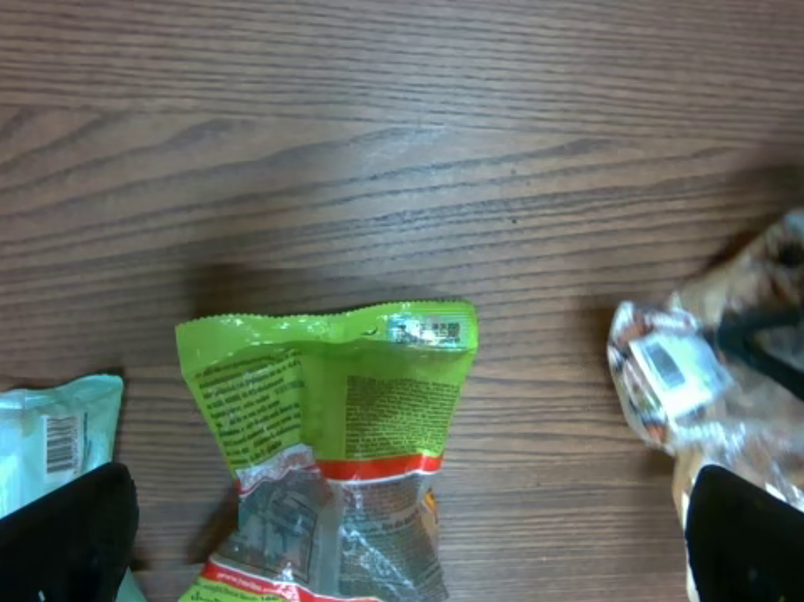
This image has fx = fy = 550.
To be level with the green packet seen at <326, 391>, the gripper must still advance 14 centimeters.
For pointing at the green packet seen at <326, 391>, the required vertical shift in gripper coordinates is down.
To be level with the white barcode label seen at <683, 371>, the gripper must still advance 17 centimeters.
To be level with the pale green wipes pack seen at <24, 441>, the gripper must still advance 11 centimeters.
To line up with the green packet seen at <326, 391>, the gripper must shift left.
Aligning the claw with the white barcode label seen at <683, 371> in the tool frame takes 15 centimeters to the right and 8 centimeters down.
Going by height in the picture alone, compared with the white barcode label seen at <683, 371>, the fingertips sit lower.
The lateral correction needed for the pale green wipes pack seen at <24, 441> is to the left.
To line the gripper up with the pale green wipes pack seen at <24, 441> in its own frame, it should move 17 centimeters to the left and 9 centimeters down.
